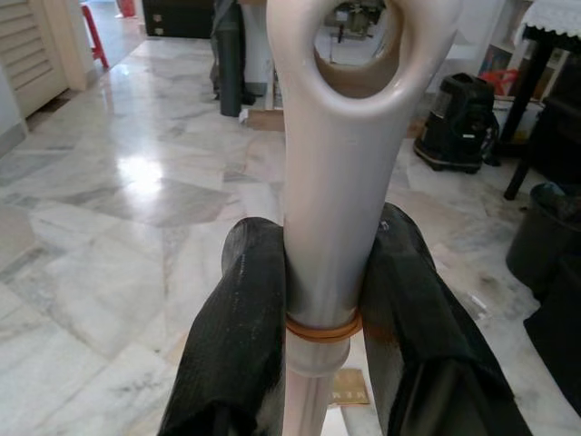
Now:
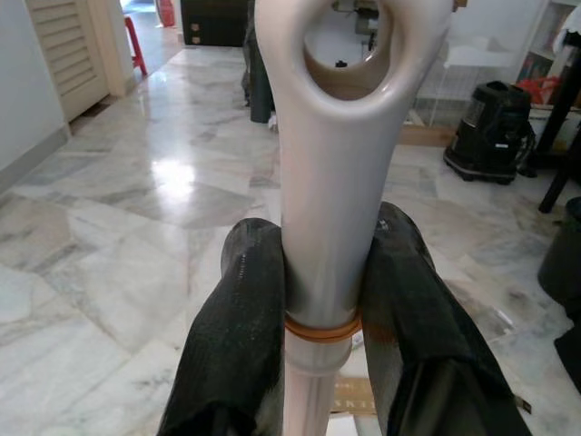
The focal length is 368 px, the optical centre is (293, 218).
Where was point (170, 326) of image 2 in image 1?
[148, 329]
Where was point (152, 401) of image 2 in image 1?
[134, 406]
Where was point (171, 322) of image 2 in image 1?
[149, 325]
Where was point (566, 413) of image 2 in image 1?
[536, 389]
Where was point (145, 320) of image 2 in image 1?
[122, 324]
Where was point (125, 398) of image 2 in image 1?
[105, 406]
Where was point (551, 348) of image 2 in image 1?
[521, 328]
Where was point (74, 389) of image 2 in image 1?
[49, 401]
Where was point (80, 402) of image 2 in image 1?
[56, 415]
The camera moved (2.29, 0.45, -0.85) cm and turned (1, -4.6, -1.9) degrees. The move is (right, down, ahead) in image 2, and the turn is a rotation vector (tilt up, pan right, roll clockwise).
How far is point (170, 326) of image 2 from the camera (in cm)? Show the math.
Same point in image 1: (148, 329)
Lens distortion: small
Without the rotation = (148, 329) rotated by (-1, 4.6, 1.9) degrees = (177, 329)
Shift in x = 177 − 170 = 7 px, too small to triangulate
Depth by eye ≈ 101.1 cm
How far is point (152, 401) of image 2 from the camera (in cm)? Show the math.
Same point in image 1: (134, 406)
Lens distortion: small
Without the rotation = (134, 406) rotated by (-1, 4.6, 1.9) degrees = (161, 403)
Shift in x = 161 − 152 = 9 px, too small to triangulate
Depth by eye ≈ 85.4 cm
